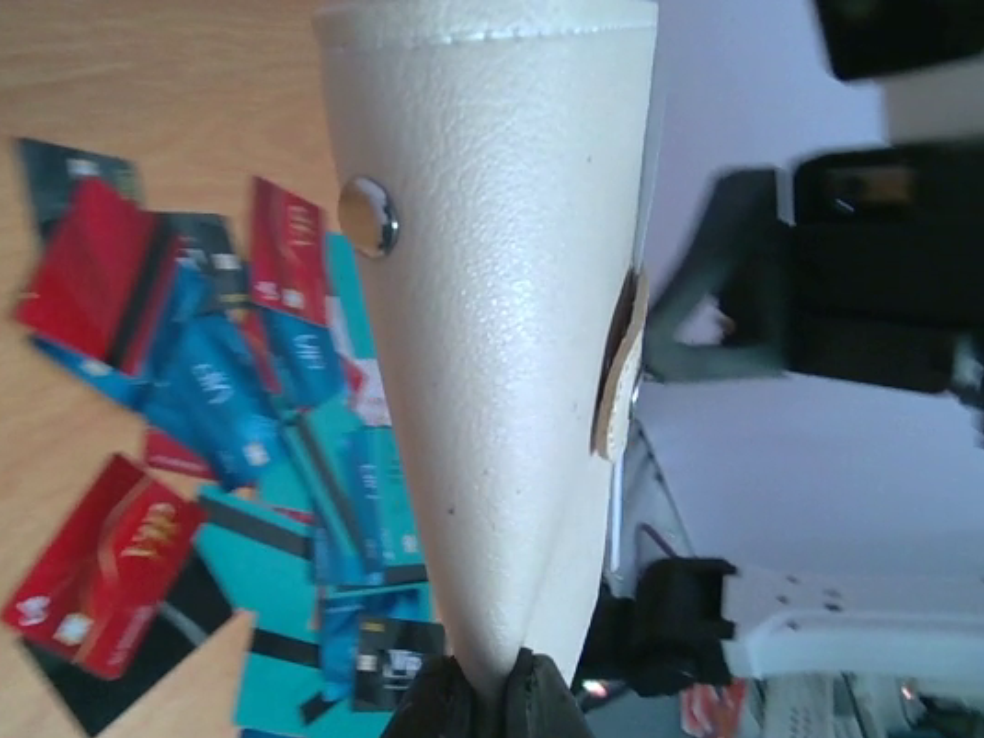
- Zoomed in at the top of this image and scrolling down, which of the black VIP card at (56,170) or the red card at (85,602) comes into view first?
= the black VIP card
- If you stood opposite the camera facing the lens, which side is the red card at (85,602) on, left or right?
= right
